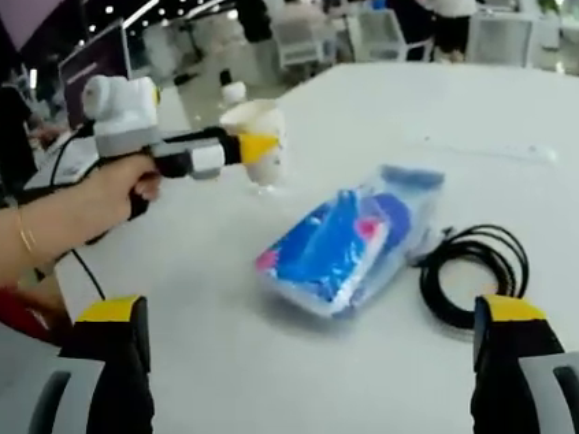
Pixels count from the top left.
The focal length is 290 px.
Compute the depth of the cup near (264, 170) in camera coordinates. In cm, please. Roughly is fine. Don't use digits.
Thirty-one centimetres
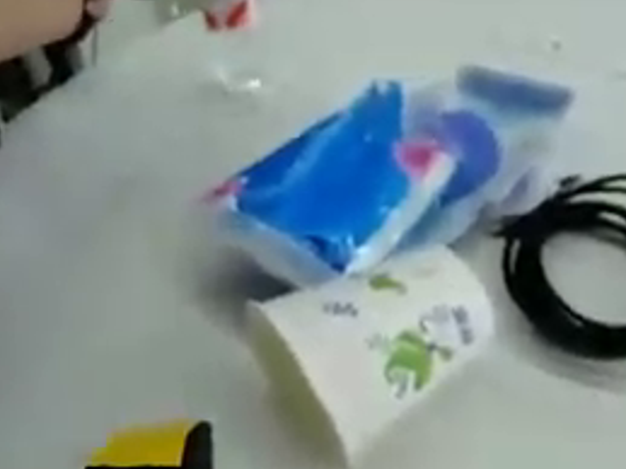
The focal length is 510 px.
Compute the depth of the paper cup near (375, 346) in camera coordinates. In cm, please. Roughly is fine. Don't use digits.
Seventeen centimetres
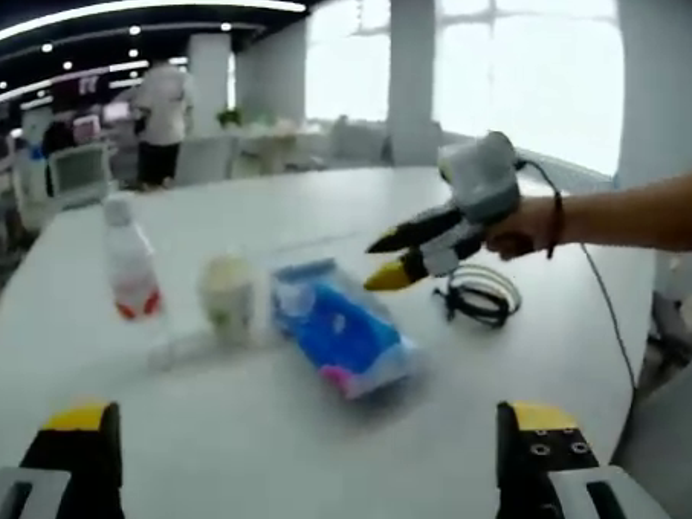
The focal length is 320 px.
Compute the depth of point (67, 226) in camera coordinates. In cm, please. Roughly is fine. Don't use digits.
Sixty-one centimetres
